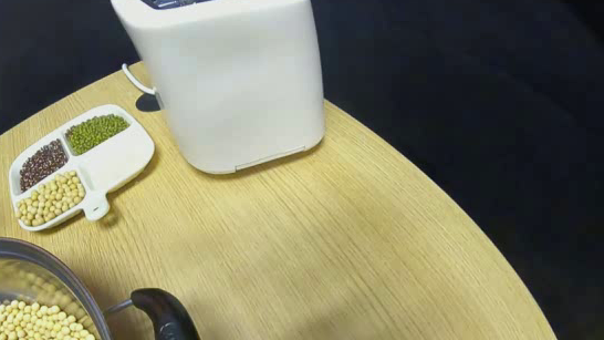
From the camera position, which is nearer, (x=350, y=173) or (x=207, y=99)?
(x=207, y=99)

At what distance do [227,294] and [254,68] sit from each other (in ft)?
0.528

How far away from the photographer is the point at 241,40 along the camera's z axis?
20.1cm

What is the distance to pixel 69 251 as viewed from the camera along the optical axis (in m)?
0.225

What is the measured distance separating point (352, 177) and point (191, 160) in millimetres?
123

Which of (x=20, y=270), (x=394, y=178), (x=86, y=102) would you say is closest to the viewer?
(x=20, y=270)

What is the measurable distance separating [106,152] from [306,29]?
219 mm

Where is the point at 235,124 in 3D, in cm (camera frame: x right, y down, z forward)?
(-4.3, -3.5, 24.0)

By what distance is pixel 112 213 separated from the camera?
0.836 feet

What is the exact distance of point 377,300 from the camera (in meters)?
0.200

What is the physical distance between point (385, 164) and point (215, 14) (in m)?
0.174

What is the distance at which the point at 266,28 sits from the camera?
0.202 meters

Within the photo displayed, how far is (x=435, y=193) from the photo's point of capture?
265 mm

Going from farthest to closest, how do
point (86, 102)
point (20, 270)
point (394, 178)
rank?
1. point (86, 102)
2. point (394, 178)
3. point (20, 270)

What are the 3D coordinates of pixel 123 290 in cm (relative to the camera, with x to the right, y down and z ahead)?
(-11.7, 9.0, 20.0)

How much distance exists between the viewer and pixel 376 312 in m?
0.194

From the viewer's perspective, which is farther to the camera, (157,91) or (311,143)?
(311,143)

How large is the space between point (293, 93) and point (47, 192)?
8.99 inches

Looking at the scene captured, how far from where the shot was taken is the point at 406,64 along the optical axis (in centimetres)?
64.7

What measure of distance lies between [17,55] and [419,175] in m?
0.548

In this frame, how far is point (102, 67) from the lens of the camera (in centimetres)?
50.2

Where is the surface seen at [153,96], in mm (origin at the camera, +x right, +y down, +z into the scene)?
(-164, -105, 392)

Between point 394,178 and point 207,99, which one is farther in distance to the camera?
point 394,178
